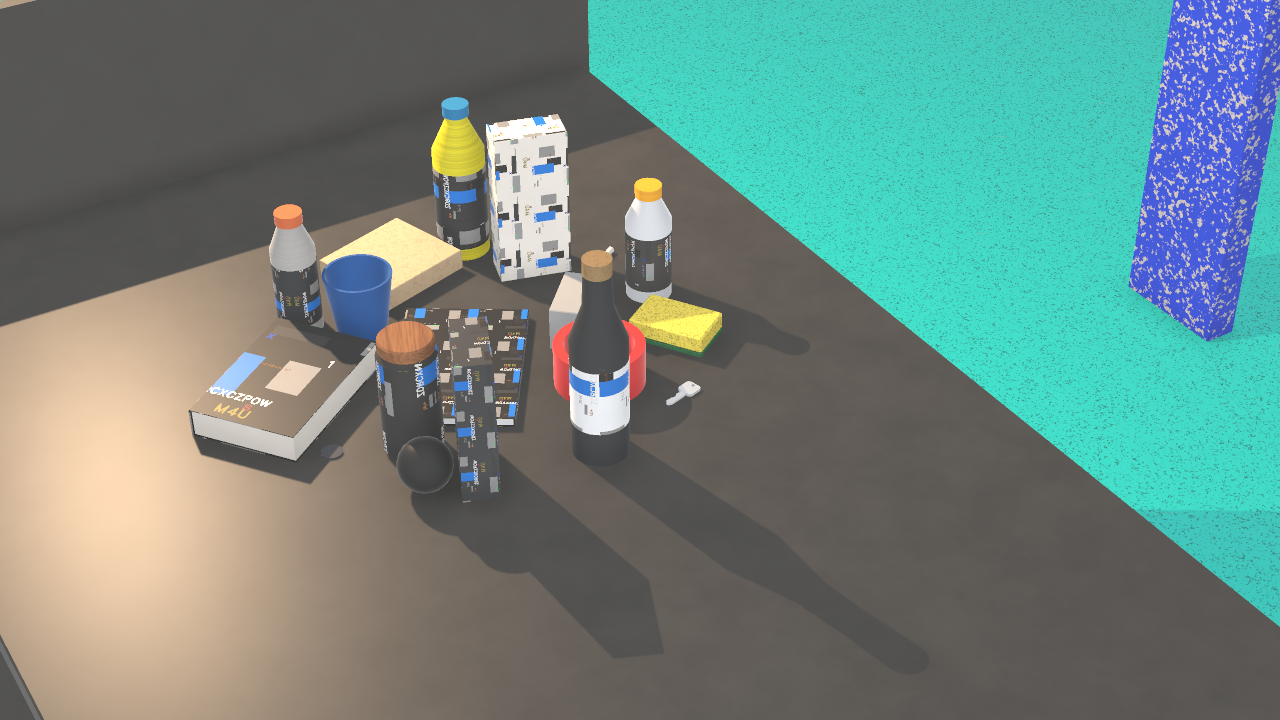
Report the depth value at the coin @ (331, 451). 213 cm.
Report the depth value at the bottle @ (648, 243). 230 cm.
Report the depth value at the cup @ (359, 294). 223 cm.
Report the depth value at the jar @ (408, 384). 205 cm.
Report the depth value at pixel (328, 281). 227 cm.
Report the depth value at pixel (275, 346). 223 cm.
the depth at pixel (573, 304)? 226 cm.
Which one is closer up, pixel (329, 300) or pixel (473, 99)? Pixel (329, 300).
